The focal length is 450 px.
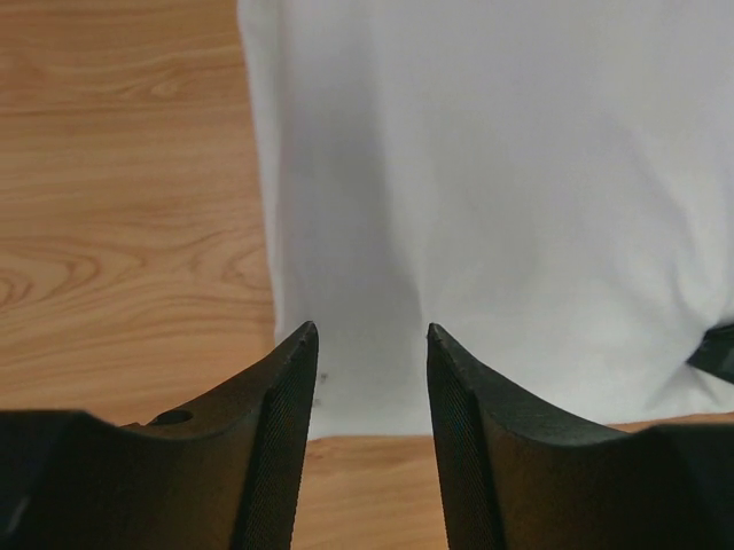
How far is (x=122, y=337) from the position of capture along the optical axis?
0.620ft

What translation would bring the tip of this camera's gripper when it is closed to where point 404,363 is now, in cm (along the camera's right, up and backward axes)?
(1.4, -1.8, -5.2)

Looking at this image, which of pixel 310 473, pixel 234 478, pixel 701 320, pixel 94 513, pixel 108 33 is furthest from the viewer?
pixel 310 473

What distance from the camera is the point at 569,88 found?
0.158 metres

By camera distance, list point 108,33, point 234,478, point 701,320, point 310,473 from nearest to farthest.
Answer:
point 234,478, point 108,33, point 701,320, point 310,473

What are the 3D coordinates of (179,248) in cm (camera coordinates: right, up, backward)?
(-7.6, 1.2, -17.4)

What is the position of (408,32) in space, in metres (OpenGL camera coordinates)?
(0.011, 0.082, -0.148)

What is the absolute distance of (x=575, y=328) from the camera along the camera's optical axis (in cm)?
19.6

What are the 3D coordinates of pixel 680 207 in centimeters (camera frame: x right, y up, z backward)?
(12.0, 2.8, -17.4)

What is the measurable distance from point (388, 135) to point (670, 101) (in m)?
0.104

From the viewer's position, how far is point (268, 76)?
15.2 centimetres

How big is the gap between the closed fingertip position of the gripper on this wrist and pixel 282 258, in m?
0.054

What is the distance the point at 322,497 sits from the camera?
234 mm

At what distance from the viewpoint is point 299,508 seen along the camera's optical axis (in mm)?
236

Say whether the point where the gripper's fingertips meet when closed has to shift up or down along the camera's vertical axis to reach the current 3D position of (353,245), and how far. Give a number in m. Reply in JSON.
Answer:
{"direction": "up", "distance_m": 0.033}

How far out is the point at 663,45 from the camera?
0.506 feet

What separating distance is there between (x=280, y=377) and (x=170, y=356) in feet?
0.390

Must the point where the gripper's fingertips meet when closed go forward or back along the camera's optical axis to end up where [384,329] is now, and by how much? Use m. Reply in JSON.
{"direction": "forward", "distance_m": 0.044}

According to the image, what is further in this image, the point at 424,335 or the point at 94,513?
the point at 424,335

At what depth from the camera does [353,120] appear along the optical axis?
0.158 meters

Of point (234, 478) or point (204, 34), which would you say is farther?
point (204, 34)

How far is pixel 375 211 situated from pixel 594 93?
0.090 meters

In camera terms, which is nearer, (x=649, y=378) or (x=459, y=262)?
(x=459, y=262)

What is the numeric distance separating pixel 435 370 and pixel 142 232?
12.3cm

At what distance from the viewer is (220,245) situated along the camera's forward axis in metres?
0.175

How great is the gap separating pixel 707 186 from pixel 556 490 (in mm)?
172
